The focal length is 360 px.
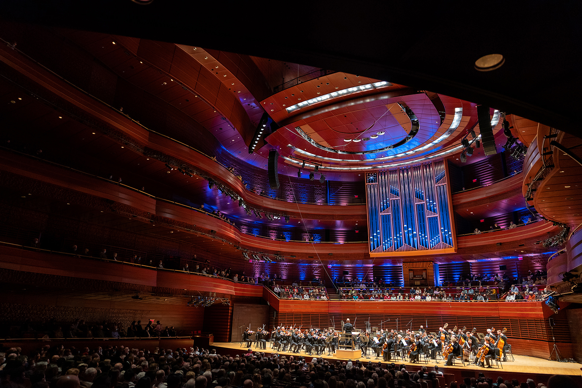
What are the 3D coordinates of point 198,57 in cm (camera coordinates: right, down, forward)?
(-403, -593, 1581)

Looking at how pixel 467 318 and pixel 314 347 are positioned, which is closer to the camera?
pixel 314 347

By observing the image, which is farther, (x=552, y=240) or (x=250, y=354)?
(x=552, y=240)

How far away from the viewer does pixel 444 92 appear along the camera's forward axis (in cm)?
299

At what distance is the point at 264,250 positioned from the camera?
2577 cm

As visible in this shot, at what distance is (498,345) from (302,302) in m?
12.7

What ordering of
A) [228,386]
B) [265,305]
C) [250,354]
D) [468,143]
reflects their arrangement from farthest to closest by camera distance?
[265,305] > [468,143] > [250,354] > [228,386]

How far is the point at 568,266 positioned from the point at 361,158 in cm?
1674

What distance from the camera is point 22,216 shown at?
14.4 m

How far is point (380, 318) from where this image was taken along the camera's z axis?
22.6m

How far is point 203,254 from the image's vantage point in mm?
23016

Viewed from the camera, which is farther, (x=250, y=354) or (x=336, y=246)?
(x=336, y=246)

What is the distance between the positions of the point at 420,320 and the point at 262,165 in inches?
597

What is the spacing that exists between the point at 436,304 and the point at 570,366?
26.1 ft

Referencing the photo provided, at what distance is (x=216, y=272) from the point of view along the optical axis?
2245cm

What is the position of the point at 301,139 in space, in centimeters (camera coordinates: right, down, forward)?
(65, -325, 2178)

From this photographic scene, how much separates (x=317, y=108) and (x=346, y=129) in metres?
2.82

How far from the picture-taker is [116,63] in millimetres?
16703

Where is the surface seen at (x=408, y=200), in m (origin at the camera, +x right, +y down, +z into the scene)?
(8.61, 0.51, 26.78)

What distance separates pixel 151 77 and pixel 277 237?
15847 millimetres

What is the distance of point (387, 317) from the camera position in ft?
73.5

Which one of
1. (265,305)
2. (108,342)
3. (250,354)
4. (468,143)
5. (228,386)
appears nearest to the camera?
(228,386)

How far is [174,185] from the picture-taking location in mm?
20375
